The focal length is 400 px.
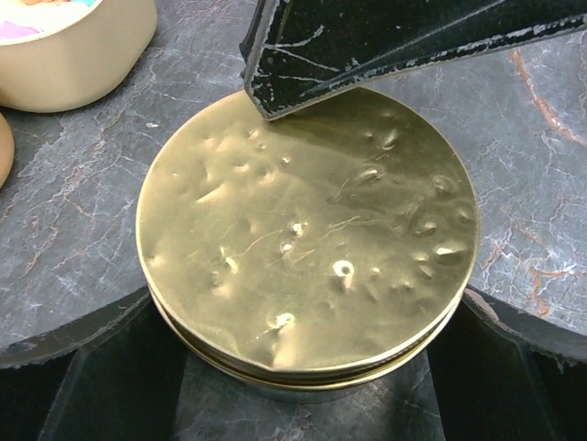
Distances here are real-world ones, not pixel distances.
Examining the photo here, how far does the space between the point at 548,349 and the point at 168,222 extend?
81 mm

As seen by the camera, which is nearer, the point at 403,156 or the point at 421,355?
the point at 403,156

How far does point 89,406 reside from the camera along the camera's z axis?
0.08 meters

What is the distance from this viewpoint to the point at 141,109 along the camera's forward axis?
19.7cm

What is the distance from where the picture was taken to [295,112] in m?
0.11

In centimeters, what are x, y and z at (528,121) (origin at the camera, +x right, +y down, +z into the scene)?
(11.9, -5.0, 19.4)

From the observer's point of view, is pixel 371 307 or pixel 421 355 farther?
pixel 421 355

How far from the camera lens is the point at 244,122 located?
10.5 centimetres

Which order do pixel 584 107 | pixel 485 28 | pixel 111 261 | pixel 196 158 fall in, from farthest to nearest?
pixel 584 107 → pixel 111 261 → pixel 196 158 → pixel 485 28

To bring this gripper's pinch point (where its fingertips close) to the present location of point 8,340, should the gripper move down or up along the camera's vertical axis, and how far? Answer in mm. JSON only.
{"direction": "down", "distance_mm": 23}

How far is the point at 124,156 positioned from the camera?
18.3 centimetres

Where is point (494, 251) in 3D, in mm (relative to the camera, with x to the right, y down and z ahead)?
(84, 13, 160)

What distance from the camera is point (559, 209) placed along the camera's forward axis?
6.68 inches

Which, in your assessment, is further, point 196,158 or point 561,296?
point 561,296

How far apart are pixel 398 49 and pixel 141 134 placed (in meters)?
0.14

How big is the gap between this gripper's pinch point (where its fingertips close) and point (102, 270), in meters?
0.08

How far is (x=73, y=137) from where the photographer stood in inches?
7.41

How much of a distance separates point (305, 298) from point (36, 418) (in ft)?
0.16

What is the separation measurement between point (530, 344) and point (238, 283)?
59 millimetres

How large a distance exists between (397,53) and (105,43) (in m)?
0.14

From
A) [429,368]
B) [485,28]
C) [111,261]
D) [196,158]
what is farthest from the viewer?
[111,261]

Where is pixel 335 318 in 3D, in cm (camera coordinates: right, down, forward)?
(0.9, 2.0, 8.0)

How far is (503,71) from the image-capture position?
0.21 meters

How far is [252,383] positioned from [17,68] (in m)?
0.16

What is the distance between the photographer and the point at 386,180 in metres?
0.10

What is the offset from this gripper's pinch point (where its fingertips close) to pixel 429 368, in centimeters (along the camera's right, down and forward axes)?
(4.2, 3.3, -1.2)

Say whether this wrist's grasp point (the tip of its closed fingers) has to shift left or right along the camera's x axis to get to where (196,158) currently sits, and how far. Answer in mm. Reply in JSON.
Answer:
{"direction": "left", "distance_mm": 30}
